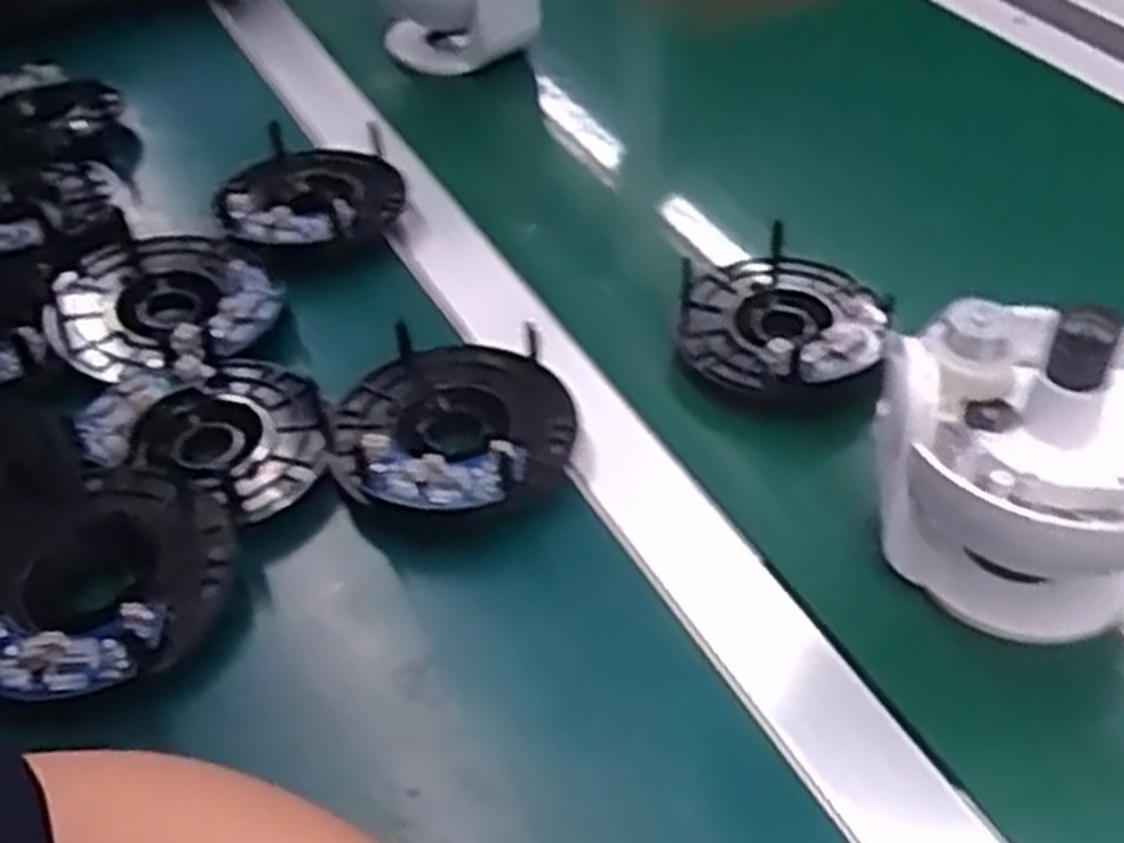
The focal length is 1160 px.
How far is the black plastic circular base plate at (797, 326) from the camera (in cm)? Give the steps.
Edge pixels: (677, 314), (892, 314)
Physical span ~ 10.2 cm
Apparent span = 892 - 677 = 215 px
Depth = focal length * physical span / apparent span = 1160 * 10.2 / 215 = 55.0 cm
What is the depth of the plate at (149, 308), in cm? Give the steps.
Edge pixels: (46, 338), (278, 284)
Physical span ~ 11.4 cm
Apparent span = sqrt((278 - 46)**2 + (338 - 284)**2) = 238 px
Depth = focal length * physical span / apparent span = 1160 * 11.4 / 238 = 55.6 cm
